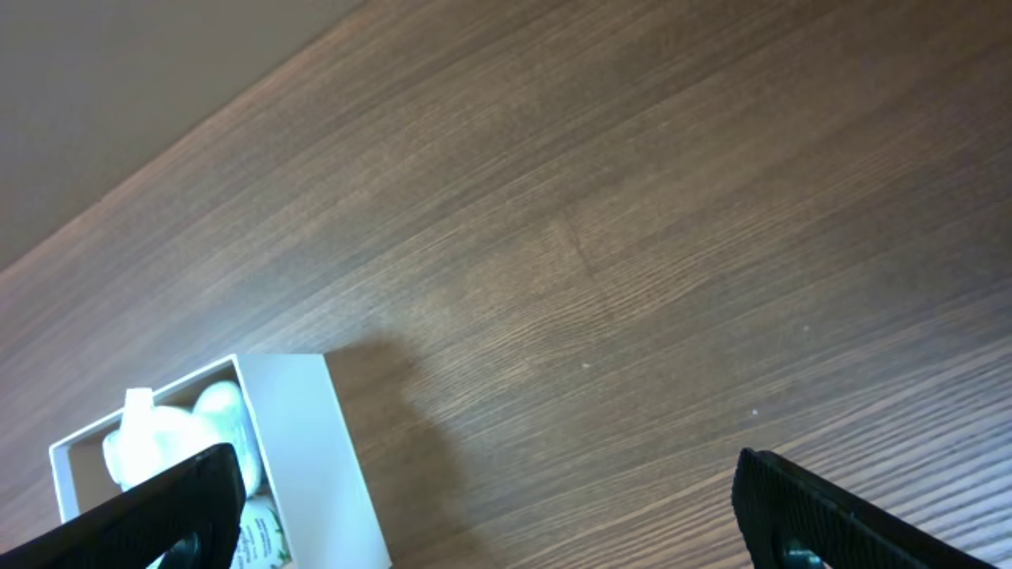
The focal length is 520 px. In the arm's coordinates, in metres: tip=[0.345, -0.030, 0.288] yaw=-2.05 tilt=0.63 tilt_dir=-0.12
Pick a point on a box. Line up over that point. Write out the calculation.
Box: at (313, 473)
Going straight down, the gripper lands at: (602, 390)
Offset right in the image ≈ -0.205 m
Offset up in the image ≈ -0.060 m
Image right, in the arm's axes = (cos(yaw), sin(yaw)) = (cos(-2.05), sin(-2.05)) = (-0.461, -0.887)
Image up, in the arm's axes = (-sin(yaw), cos(yaw)) = (0.887, -0.461)
Move = offset right × image right + offset up × image up = -0.205 × (-0.461, -0.887) + (-0.060) × (0.887, -0.461) = (0.041, 0.209) m
New position = tip + move = (0.345, -0.030) + (0.041, 0.209) = (0.386, 0.179) m
Length of the move = √(0.041² + 0.209²) = 0.213 m
Lined up to begin with (within 0.02 m)? 0.213 ≥ 0.02, so no
